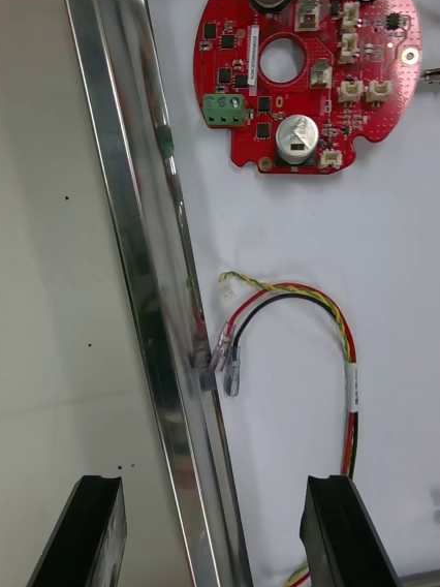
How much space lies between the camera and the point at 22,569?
20.0cm

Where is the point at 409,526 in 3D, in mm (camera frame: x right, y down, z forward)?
(94, 116, 202)

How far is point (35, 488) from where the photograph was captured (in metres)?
0.195

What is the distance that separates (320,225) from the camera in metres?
0.181

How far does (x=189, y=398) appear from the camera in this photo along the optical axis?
0.171m

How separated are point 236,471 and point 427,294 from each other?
12.2cm

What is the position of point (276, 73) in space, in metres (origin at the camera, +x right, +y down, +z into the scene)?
(0.023, -0.091, 0.168)

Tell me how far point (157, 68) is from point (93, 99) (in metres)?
0.043

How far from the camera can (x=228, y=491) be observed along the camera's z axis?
19.3cm

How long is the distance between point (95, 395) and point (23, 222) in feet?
0.278

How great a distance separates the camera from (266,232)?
7.11 inches

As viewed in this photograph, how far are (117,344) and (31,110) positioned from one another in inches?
4.29

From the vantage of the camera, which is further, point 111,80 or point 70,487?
point 70,487

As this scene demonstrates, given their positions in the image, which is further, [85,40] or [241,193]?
[241,193]

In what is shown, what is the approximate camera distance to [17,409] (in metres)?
0.189

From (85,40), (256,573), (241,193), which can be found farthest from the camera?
(256,573)

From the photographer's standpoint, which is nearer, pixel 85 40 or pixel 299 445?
pixel 85 40

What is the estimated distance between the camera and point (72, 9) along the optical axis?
0.138m

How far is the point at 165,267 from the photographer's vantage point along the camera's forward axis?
0.540 feet

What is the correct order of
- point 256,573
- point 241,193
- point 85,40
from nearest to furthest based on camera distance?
point 85,40 < point 241,193 < point 256,573

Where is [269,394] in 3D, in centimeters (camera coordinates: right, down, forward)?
(2.3, 4.7, 19.1)

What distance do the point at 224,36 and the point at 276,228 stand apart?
0.082 meters

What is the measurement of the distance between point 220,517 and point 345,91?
0.190m
